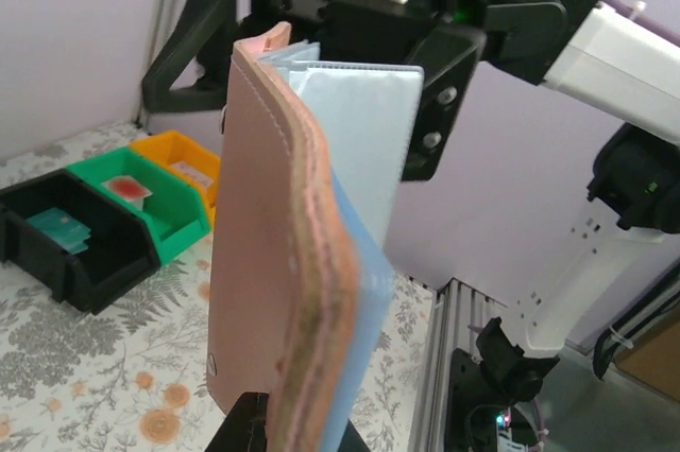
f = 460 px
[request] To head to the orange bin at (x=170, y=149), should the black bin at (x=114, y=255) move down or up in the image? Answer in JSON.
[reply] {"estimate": "up"}
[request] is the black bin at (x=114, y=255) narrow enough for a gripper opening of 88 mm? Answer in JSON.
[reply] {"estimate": false}
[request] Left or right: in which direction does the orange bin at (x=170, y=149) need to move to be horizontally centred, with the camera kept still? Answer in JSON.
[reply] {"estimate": "right"}
